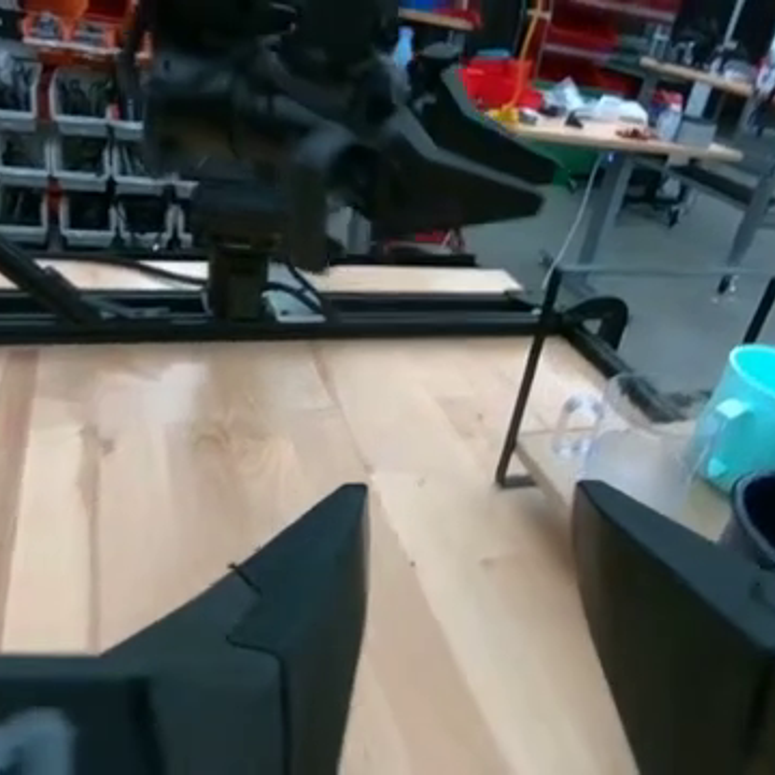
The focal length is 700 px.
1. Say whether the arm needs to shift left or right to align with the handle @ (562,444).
Right.
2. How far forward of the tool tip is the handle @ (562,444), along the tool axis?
14.8 in.
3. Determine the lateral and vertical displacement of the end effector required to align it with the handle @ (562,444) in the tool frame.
Right 4.3 in / down 6.5 in.
